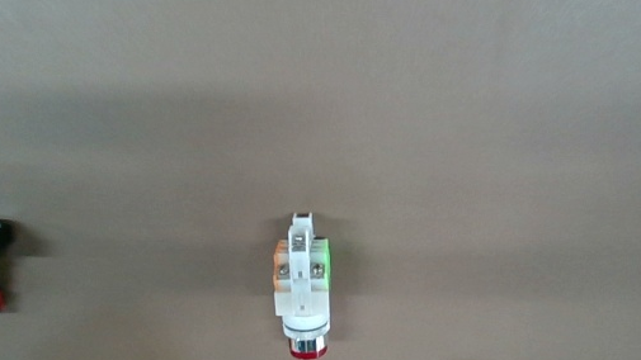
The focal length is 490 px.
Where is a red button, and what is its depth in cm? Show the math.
Position in the image: (302, 295)
Edge pixels: (302, 213), (302, 358)
Size in pixels = 358 - 213 = 145 px
Actual size ≈ 8.5 cm
Distance = focal length · actual size / size in pixels = 490 · 8.5 / 145 = 28.7 cm
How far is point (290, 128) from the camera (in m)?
0.278
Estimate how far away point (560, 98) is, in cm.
27.3
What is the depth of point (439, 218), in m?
0.294
